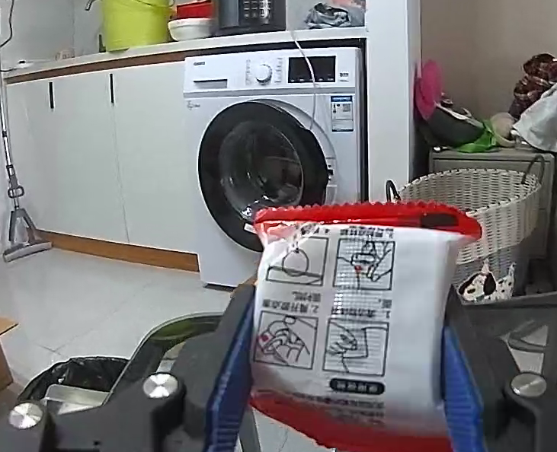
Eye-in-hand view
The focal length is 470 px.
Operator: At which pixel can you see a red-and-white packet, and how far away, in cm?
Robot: (x=353, y=324), 10 cm
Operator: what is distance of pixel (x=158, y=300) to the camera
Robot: 162 cm
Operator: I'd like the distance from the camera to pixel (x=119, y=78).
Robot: 167 cm
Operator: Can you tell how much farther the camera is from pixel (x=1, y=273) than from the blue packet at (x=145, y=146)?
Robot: Can't see any blue packet
